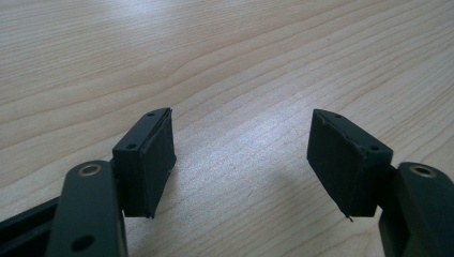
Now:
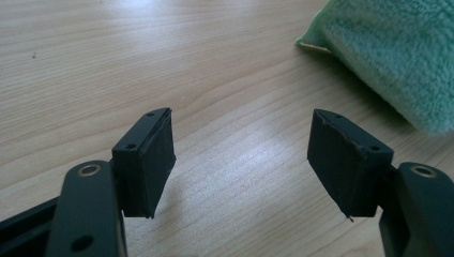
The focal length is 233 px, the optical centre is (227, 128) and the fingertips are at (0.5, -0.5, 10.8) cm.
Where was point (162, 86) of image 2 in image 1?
[139, 54]
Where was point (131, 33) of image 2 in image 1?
out of view
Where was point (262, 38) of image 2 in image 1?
[255, 2]
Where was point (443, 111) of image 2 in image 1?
out of view
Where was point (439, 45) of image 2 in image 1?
out of view
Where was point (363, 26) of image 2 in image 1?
out of view
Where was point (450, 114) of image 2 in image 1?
out of view
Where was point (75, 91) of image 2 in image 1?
[36, 59]
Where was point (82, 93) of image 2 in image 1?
[45, 62]
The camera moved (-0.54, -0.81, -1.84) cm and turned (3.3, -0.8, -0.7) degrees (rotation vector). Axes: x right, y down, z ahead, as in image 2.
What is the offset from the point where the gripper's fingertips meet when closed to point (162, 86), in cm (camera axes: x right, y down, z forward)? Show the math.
Same point in image 1: (139, 54)
Lens distortion: small
With the camera's turn undone = (139, 54) rotated by (-3.3, 0.8, 0.7) degrees = (145, 68)
Shift in y = 68 - 86 = -18 px
Pixels from centre = 68 - 128 = -60 px
Depth = (focal length * move down - pixels from centre * move ahead) / shift = (233 * (-0.81) - (-60) * (-1.84)) / (-18) = (-188.73 - 110.4) / (-18) = -299.13 / (-18) = 16.6 cm
Right of the camera = (x - centre x) * depth / focal length = (162 - 227) * 16.6 / 233 = -4.6 cm
Down from the camera = (y - centre y) * depth / focal length = (86 - 128) * 16.6 / 233 = -3.0 cm
Offset = (right, down, depth) - fingertips = (-4.6, -3.0, 16.6) - (0.5, -0.5, 10.8) = (-5.1, -2.5, 5.8) cm
Would the fingertips close on that exact spot? no
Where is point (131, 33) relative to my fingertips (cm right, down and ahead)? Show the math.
Same point in image 1: out of view, so can't triangulate
Depth ~ 18.9 cm
Right of the camera = (x - centre x) * depth / focal length = (131 - 227) * 18.9 / 233 = -7.8 cm
Down from the camera = (y - centre y) * depth / focal length = (33 - 128) * 18.9 / 233 = -7.7 cm
Offset = (right, down, depth) - fingertips = (-7.8, -7.7, 18.9) - (0.5, -0.5, 10.8) = (-8.3, -7.2, 8.1) cm
Would the fingertips close on that exact spot? no
